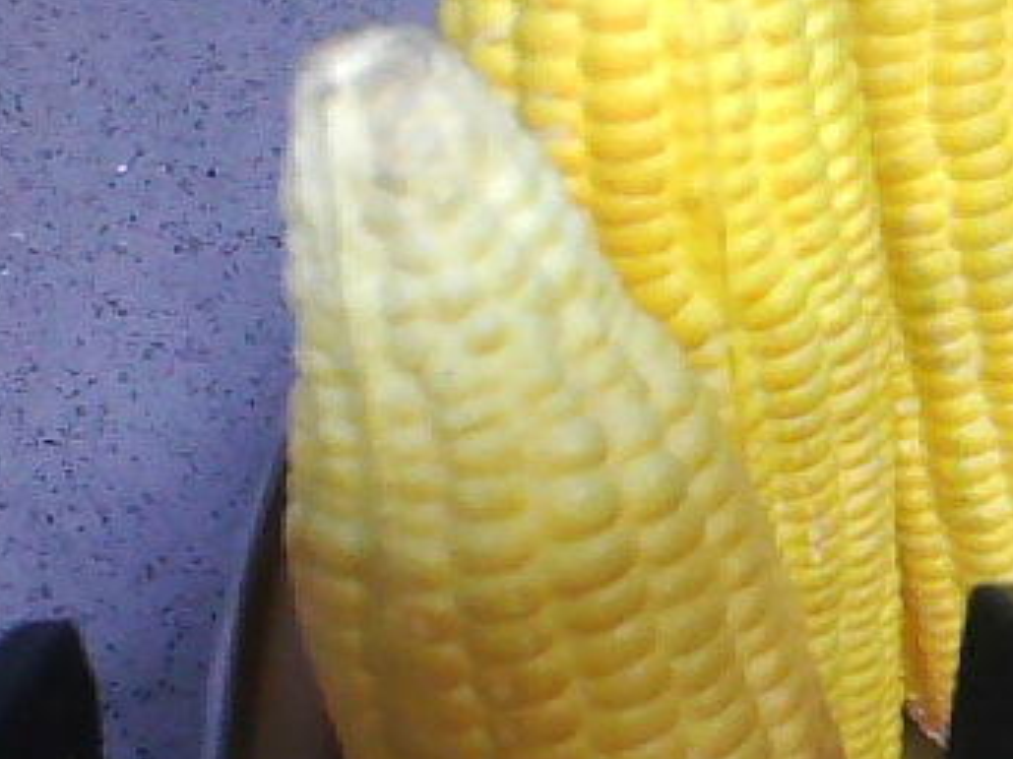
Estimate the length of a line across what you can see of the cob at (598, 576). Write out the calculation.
Actual size ≈ 4.1 cm
Endpoints: (317, 666), (765, 524)
Size in the image = √((765 - 317)² + (666 - 524)²) = 470 px
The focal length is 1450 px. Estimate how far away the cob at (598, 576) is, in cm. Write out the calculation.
Depth = focal length · actual size / size in the image = 1450 · 4.1 / 470 = 12.6 cm
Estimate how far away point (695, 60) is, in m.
0.14
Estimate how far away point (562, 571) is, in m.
0.12
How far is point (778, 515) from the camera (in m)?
0.17
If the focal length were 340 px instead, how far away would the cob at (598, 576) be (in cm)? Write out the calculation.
Depth = focal length · actual size / size in the image = 340 · 4.1 / 470 = 3.0 cm
